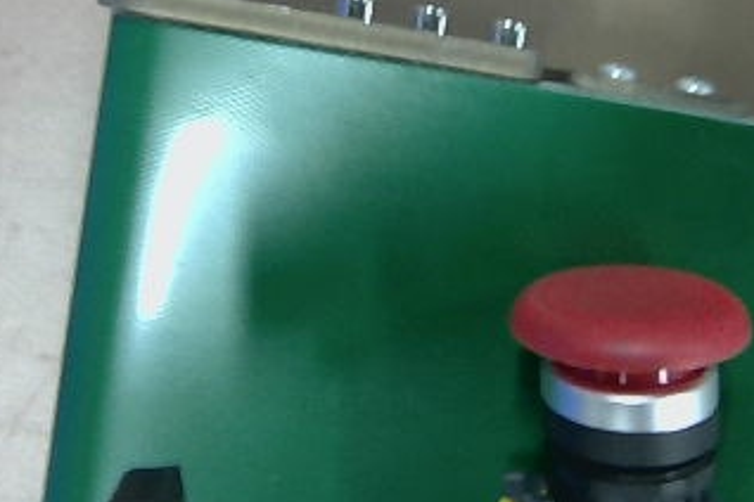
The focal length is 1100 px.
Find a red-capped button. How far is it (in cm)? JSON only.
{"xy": [629, 342], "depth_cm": 18.9}
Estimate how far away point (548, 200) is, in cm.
20.2
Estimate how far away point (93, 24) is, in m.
0.268
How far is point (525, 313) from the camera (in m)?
0.200
